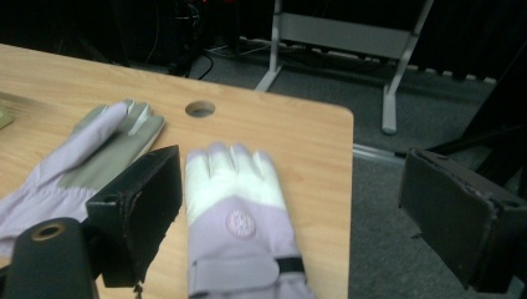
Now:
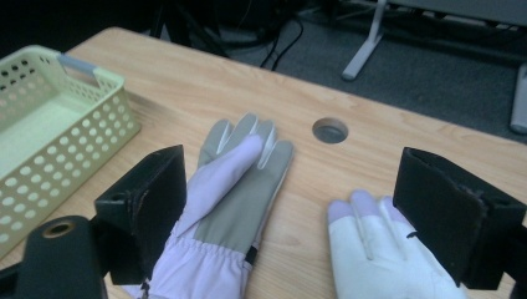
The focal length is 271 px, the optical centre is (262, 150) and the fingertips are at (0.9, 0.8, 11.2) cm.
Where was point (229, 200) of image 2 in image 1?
[97, 157]
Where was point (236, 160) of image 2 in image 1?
[101, 121]
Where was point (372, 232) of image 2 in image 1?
[216, 161]
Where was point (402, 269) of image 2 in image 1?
[234, 180]
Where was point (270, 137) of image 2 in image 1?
[143, 113]
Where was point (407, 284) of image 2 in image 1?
[236, 187]
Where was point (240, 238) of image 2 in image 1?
[103, 182]
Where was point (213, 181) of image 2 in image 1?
[76, 141]
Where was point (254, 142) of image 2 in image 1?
[118, 107]
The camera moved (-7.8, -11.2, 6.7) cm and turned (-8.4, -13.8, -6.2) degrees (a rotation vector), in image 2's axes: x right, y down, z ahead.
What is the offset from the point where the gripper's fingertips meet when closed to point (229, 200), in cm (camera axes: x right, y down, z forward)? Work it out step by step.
Match in image 1: (97, 157)
Lens distortion: small
Corrected for the turn = (97, 157) rotated by (8.4, 13.8, 6.2) degrees = (177, 105)
Disparity in y = 105 - 200 = -95 px
Pixels from centre = 105 - 150 = -45 px
Depth = (focal length × move down - pixels from centre × move ahead) / disparity = (271 × (-11.2) - (-45) × 6.7) / (-95) = (-3035.2 - (-301.5)) / (-95) = -2733.7 / (-95) = 28.8 cm
Right of the camera = (x - centre x) × depth / focal length = (229 - 262) × 28.8 / 271 = -3.5 cm
Down from the camera = (y - centre y) × depth / focal length = (200 - 150) × 28.8 / 271 = 5.3 cm
From the fingertips = (right, down, depth) - fingertips = (-3.5, 5.3, 28.8) - (0.9, 0.8, 11.2) = (-4.4, 4.5, 17.6) cm
Between the fingers? no
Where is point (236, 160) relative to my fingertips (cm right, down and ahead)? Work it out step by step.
Match in image 1: (101, 121)
Lens distortion: small
Corrected for the turn = (101, 121) rotated by (8.4, 13.8, 6.2) degrees = (182, 72)
Disparity in y = 72 - 160 = -88 px
Pixels from centre = 72 - 150 = -78 px
Depth = (focal length × move down - pixels from centre × move ahead) / disparity = (271 × (-11.2) - (-78) × 6.7) / (-88) = (-3035.2 - (-522.6)) / (-88) = -2512.6 / (-88) = 28.6 cm
Right of the camera = (x - centre x) × depth / focal length = (236 - 262) × 28.6 / 271 = -2.7 cm
Down from the camera = (y - centre y) × depth / focal length = (160 - 150) × 28.6 / 271 = 1.1 cm
From the fingertips = (right, down, depth) - fingertips = (-2.7, 1.1, 28.6) - (0.9, 0.8, 11.2) = (-3.6, 0.3, 17.4) cm
Between the fingers? no
